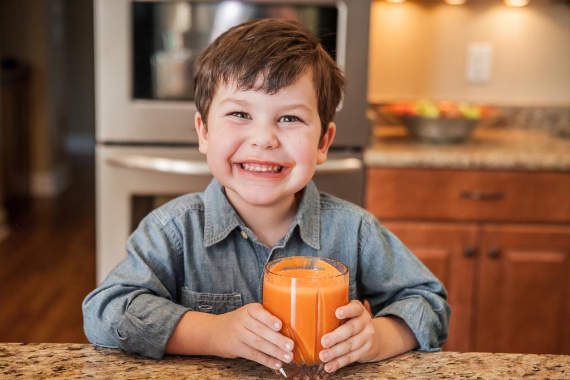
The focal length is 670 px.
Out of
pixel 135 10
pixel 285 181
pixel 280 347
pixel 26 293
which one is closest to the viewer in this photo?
pixel 280 347

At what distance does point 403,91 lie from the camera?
280 cm

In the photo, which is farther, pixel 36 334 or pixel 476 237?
pixel 36 334

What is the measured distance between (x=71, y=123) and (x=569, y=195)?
23.1 ft

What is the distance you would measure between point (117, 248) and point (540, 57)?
73.7 inches

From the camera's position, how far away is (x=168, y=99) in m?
2.16

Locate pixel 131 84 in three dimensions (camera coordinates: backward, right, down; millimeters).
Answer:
(-2129, -489, -333)

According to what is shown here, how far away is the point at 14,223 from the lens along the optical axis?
448cm

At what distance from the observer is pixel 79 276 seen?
3.55 m

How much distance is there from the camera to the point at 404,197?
2211 mm

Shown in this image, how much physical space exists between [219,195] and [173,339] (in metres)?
0.28

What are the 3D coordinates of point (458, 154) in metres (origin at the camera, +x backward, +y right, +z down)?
(-2.20, 0.57, -0.12)

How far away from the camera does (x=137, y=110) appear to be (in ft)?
7.00

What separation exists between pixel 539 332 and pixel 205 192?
1653mm

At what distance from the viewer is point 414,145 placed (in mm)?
2412

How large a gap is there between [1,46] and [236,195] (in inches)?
188

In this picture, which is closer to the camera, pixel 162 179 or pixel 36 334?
pixel 162 179

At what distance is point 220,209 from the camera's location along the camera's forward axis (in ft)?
3.48

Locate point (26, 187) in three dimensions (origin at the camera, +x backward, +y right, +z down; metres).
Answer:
(-5.29, -2.04, -0.02)

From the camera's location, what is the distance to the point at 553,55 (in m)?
2.79

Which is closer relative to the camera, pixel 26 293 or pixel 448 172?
pixel 448 172

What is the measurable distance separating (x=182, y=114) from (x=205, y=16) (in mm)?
313

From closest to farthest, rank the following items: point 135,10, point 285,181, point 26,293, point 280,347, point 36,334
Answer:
1. point 280,347
2. point 285,181
3. point 135,10
4. point 36,334
5. point 26,293
